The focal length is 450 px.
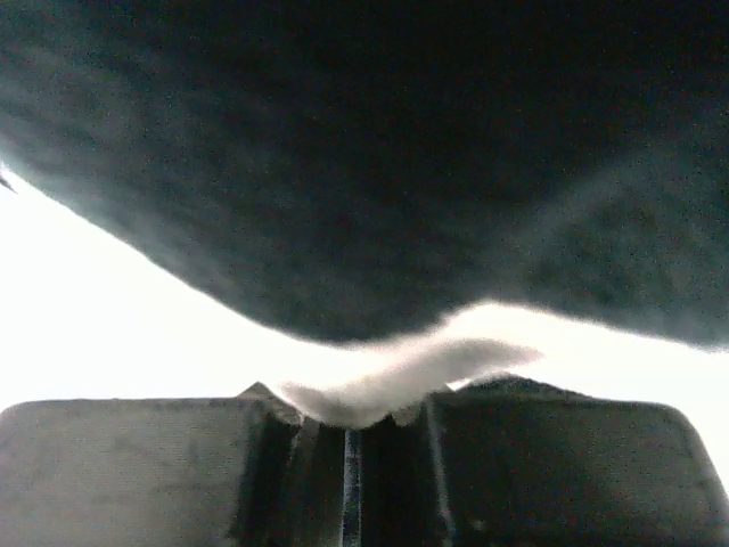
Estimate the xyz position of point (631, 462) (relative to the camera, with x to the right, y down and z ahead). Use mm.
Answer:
(19, 13, 31)

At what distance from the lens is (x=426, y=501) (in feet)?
0.104

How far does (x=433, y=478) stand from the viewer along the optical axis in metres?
0.031

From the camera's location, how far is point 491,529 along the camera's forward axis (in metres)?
0.028

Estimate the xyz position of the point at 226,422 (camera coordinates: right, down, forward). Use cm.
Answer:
(-1.0, 1.1, 3.2)

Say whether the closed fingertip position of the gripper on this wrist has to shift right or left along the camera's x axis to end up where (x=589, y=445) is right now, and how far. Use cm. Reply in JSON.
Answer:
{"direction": "right", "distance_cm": 1.9}

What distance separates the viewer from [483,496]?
0.096ft

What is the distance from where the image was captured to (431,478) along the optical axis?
0.031 meters

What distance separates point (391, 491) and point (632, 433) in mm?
28

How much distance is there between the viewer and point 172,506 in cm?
2.9

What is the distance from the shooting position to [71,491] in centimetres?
2.9

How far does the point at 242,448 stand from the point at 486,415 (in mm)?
18

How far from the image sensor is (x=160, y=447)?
31 mm

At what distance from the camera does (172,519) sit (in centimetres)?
2.8

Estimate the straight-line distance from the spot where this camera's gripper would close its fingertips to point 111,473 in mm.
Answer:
120

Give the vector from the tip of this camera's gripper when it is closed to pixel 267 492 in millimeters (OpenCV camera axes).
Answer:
(-5, -1, -114)

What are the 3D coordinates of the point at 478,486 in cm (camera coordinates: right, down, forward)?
(0.8, 1.4, 3.0)
